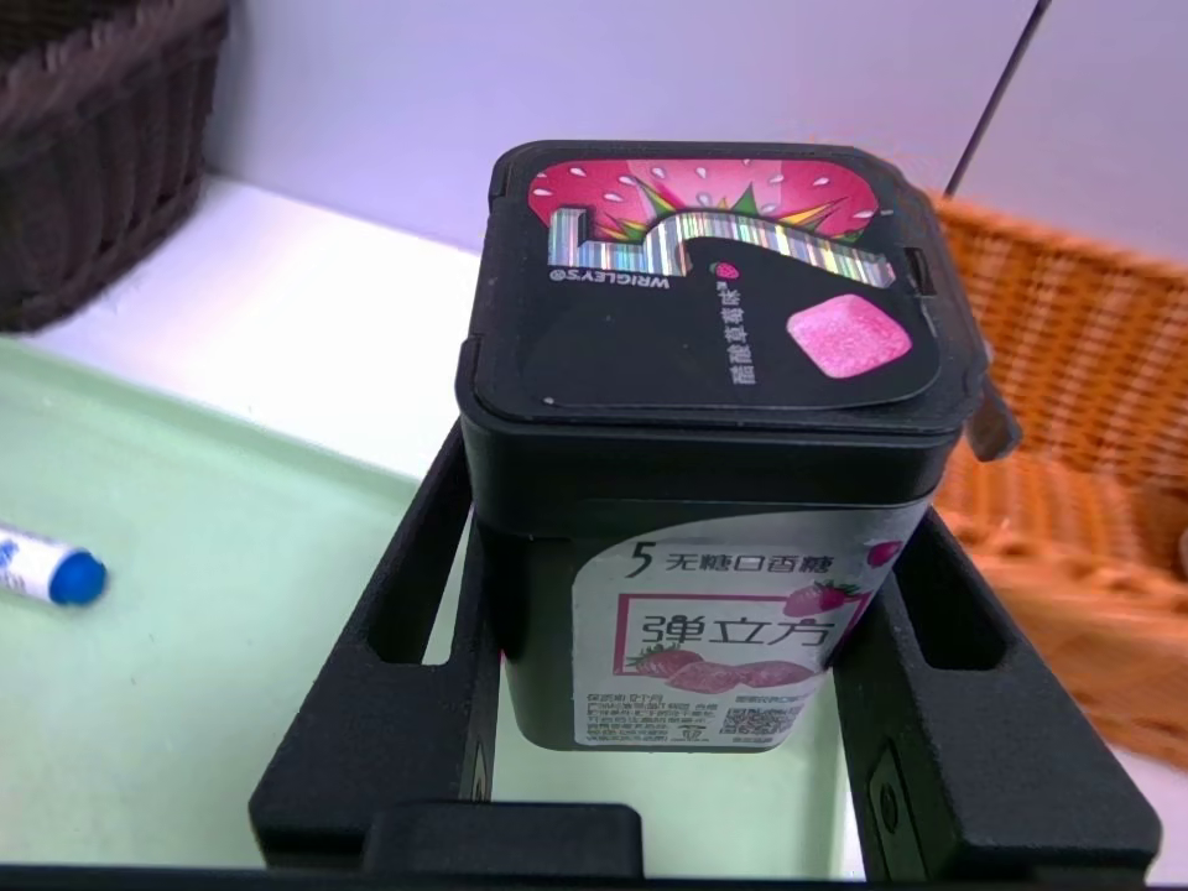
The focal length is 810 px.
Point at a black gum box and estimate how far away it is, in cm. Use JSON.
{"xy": [722, 379], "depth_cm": 6.5}
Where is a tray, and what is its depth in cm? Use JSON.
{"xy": [111, 709], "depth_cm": 20.8}
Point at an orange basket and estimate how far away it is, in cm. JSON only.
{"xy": [1173, 369], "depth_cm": 31.2}
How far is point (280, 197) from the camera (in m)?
0.413
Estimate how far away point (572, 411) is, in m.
0.063
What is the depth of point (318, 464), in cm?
27.3
